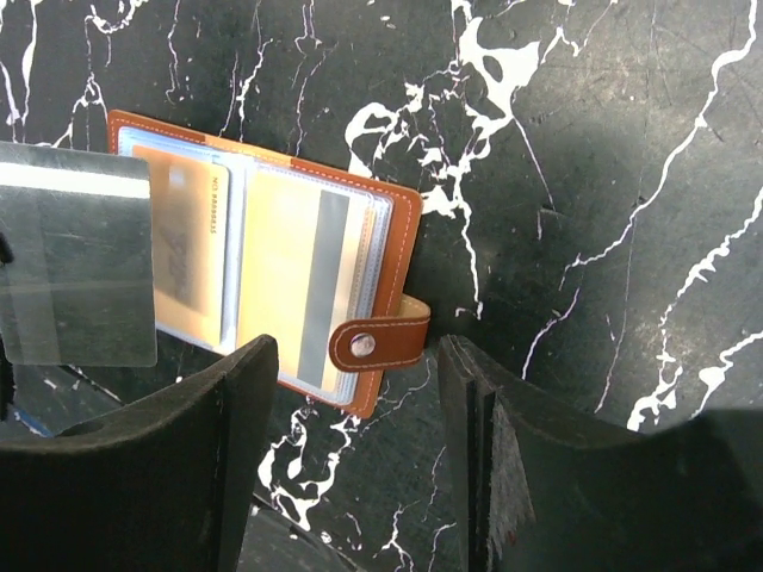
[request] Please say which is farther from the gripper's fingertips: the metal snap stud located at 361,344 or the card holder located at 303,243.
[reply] The card holder
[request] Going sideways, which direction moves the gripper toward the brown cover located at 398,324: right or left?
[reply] Right
